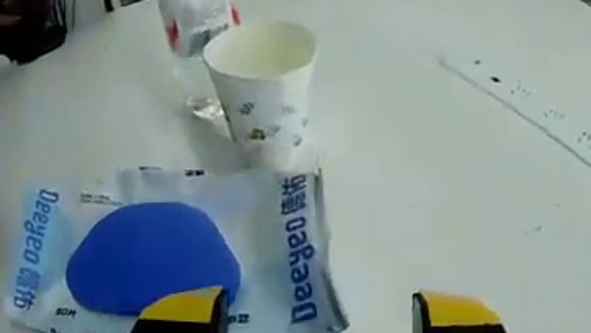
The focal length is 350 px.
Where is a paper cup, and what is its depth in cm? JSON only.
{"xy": [262, 59], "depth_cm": 22.7}
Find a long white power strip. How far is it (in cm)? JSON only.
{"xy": [513, 92], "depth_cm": 30.2}
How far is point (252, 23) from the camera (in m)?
0.223
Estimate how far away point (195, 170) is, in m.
0.216
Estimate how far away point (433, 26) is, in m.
0.406
